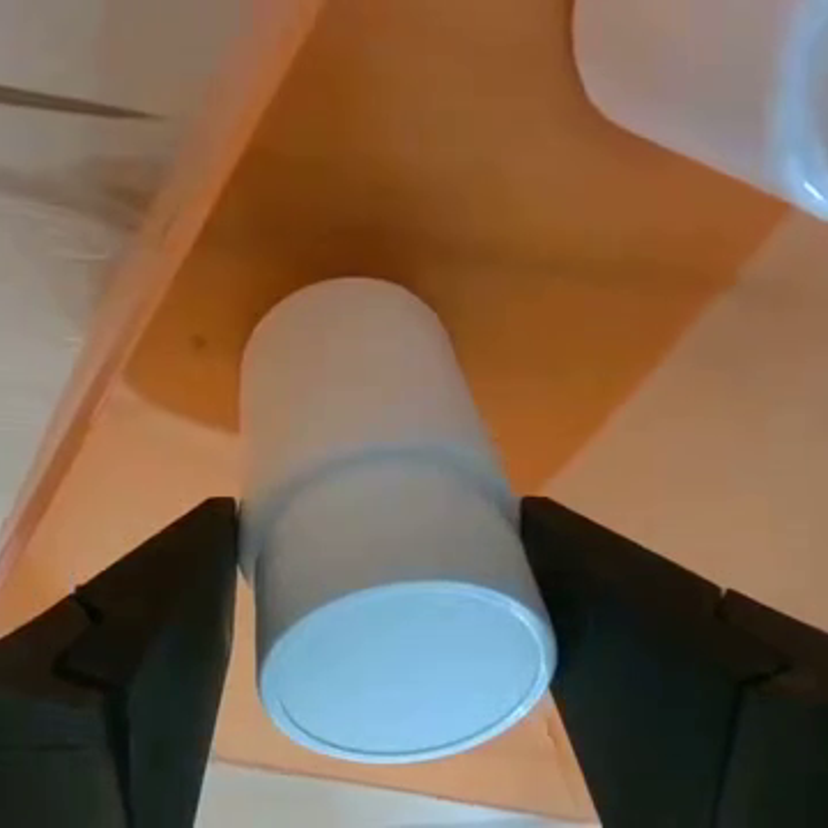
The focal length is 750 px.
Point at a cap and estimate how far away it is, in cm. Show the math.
Pixel: (284, 585)
Edges: (396, 458), (412, 761)
Size in the image = sqrt((412 - 396)^2 + (761 - 458)^2) = 303 px
True size: about 3.8 cm
Distance = focal length * true size / size in the image = 750 * 3.8 / 303 = 9.4 cm
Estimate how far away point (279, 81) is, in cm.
11.9
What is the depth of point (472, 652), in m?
0.086
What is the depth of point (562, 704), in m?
0.093
